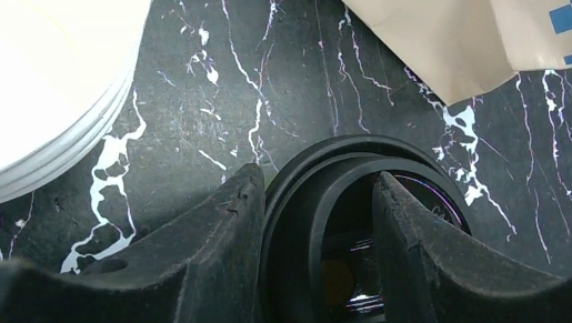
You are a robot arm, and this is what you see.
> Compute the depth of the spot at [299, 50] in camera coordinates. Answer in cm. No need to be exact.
28 centimetres.
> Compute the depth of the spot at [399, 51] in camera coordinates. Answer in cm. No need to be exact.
29 centimetres.
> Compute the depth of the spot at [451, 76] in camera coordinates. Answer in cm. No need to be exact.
30 centimetres.
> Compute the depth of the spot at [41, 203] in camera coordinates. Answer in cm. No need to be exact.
23 centimetres.
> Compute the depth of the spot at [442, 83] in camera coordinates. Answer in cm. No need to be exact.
30 centimetres.
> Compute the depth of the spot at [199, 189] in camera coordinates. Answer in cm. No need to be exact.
25 centimetres.
